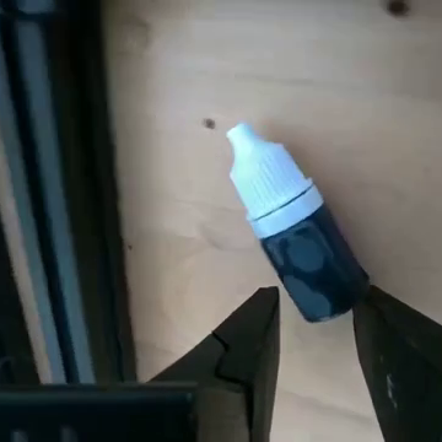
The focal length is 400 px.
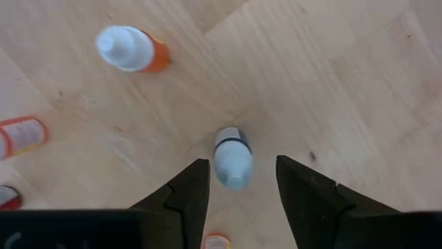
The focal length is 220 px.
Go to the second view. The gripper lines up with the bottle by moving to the left.
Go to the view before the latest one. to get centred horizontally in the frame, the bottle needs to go left.
